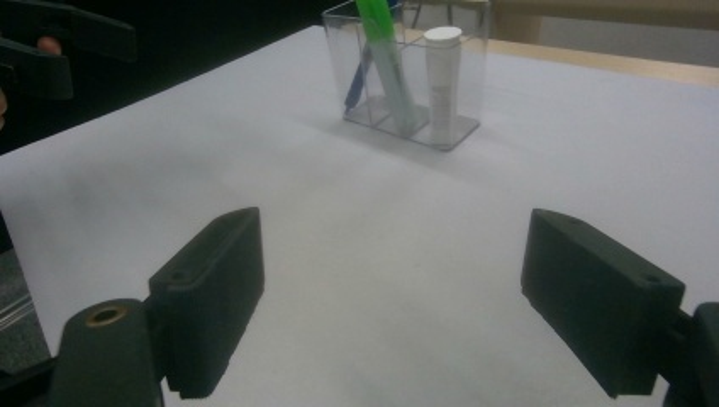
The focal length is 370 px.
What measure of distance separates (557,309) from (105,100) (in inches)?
26.80

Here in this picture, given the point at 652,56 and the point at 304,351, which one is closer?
the point at 304,351

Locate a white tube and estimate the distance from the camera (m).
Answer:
[441, 72], 0.264 m

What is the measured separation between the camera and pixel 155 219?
296mm

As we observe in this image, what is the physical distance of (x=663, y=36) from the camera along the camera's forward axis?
1.917 meters

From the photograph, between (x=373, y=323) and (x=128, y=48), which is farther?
(x=128, y=48)

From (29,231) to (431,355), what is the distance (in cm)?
34.1

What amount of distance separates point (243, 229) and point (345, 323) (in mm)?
136

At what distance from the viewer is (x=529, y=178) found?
10.65 inches

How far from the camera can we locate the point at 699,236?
8.33 inches

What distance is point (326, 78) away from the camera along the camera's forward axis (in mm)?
462

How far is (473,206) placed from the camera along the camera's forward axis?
0.258 metres

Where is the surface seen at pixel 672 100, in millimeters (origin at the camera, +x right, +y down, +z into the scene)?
(275, -90, 321)

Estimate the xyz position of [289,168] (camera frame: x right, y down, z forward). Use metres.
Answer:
(-0.061, -0.031, 0.324)

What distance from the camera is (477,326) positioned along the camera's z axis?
0.191 meters

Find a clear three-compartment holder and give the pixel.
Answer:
(416, 72)

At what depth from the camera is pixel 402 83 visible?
0.295 metres

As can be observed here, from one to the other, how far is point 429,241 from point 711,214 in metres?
0.169

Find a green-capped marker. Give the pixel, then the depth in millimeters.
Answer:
(385, 58), 291 millimeters

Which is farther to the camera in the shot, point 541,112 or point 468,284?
point 541,112
